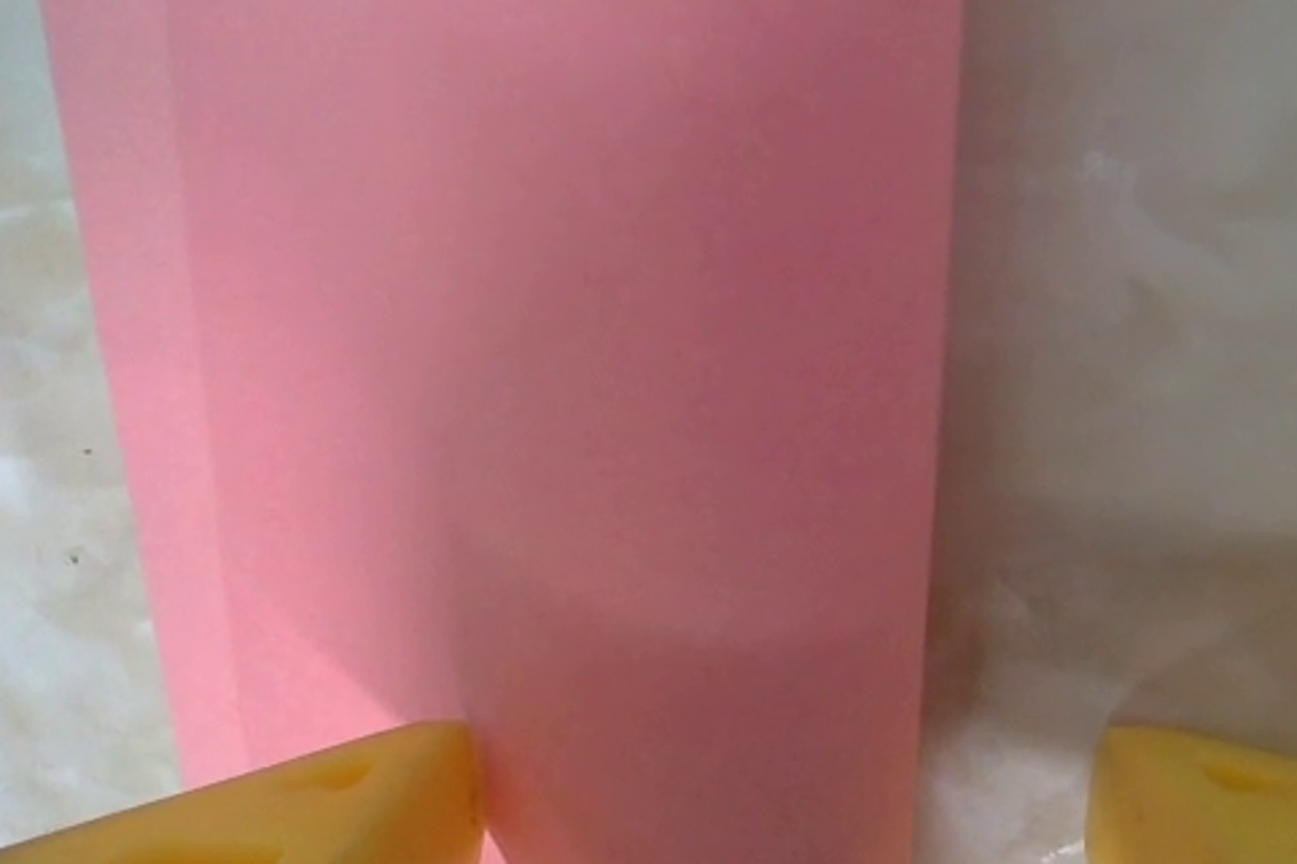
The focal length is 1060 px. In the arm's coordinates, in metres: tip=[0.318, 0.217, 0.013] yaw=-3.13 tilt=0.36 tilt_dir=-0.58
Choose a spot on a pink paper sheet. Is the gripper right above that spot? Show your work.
Pink paper sheet: pixel (504, 57)
Where the gripper would land: (791, 772)
Offset right in the image ≈ -0.022 m
Offset up in the image ≈ 0.060 m
Image right, in the arm's axes = (cos(yaw), sin(yaw)) = (cos(-3.13), sin(-3.13)) = (-1.000, -0.012)
Image up, in the arm's axes = (-sin(yaw), cos(yaw)) = (0.012, -1.000)
Move = offset right * image right + offset up * image up = -0.022 * (-1.000, -0.012) + 0.060 * (0.012, -1.000) = (0.023, -0.060) m
Goal = tip + move = (0.318, 0.217) + (0.023, -0.060) = (0.341, 0.157) m
Distance to move = sqrt(0.023^2 + (-0.060)^2) = 0.064 m
Lined up (within 0.02 m)? 0.064 >= 0.02, so no
